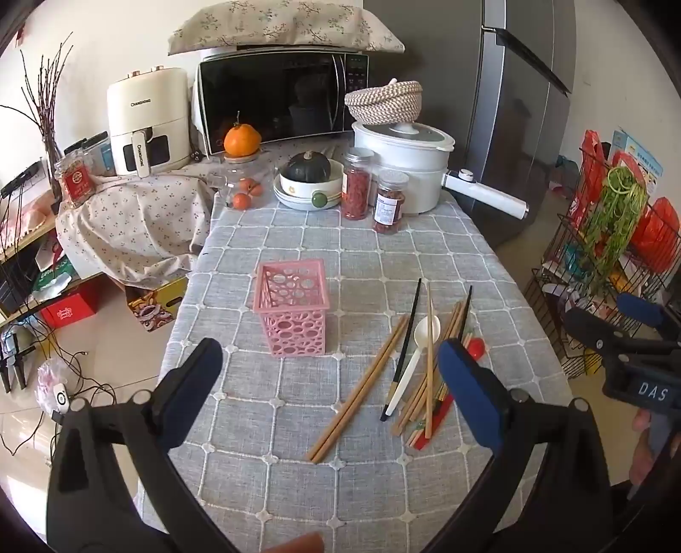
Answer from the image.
> camera-to-point x=516, y=141 minus camera-to-point x=454, y=302? Tell me briefly.
19 centimeters more distance.
> How far away does point x=383, y=177 sit from the point where this was shot? Tell me briefly.
Approximately 45 centimeters.
> Guess how far point x=197, y=336 is from the lens. Answer in a sentence.
It's 33 centimeters away.
> How do point x=476, y=335 and point x=240, y=129 compare, which is closer to the camera? Answer in a sentence.
It's point x=476, y=335.
> What's the range from the camera to point x=530, y=373? Tell me briefly.
About 27 centimeters.
> Point x=454, y=302 and point x=516, y=141: distance? Tell me briefly.
~60 centimeters
